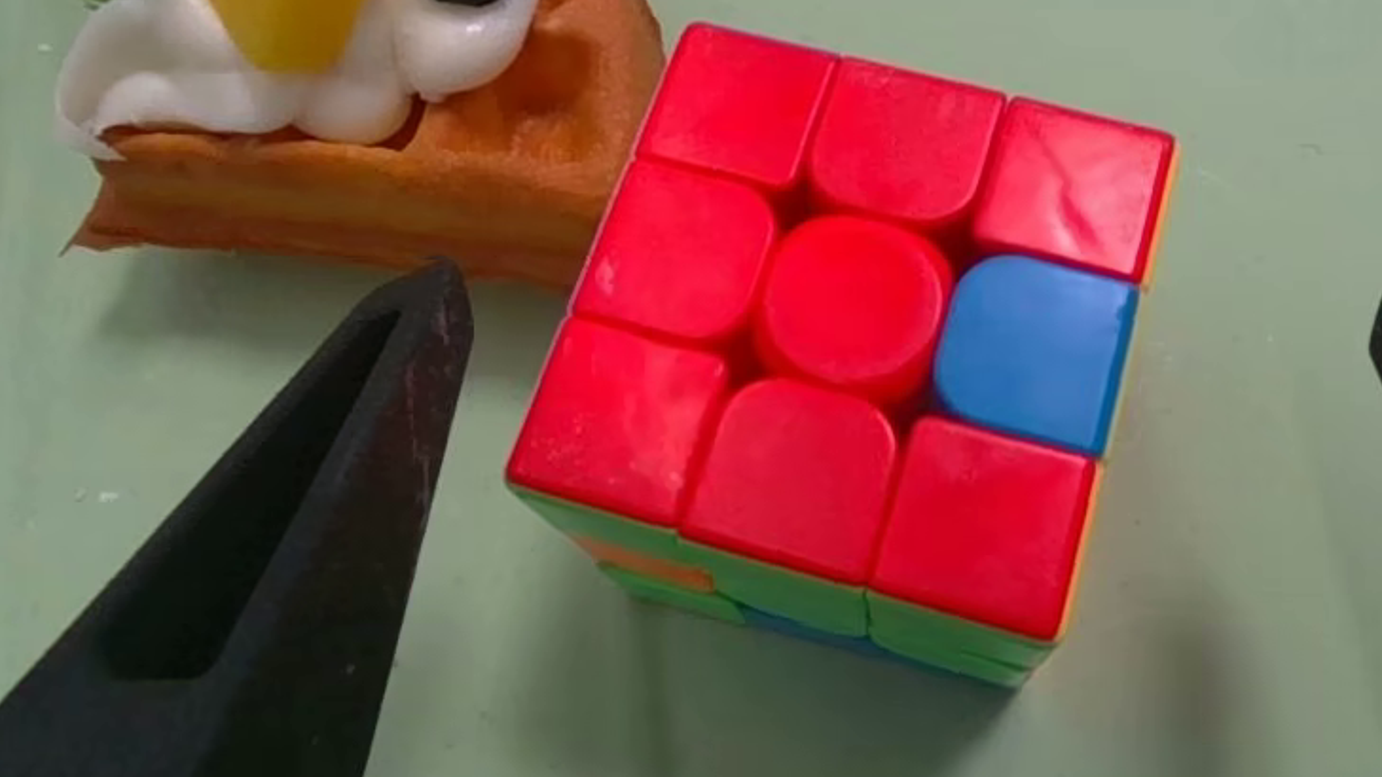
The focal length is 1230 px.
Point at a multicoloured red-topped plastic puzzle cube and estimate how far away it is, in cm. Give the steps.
Location: (848, 353)
Opposite edges: (577, 288), (1114, 415)
Apparent size = √((1114 − 577)² + (415 − 288)²) = 552 px
Actual size ≈ 5.5 cm
Depth = focal length × actual size / apparent size = 1230 × 5.5 / 552 = 12.3 cm
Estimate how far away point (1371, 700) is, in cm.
16.1
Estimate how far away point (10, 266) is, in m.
0.195
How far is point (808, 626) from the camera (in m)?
0.151
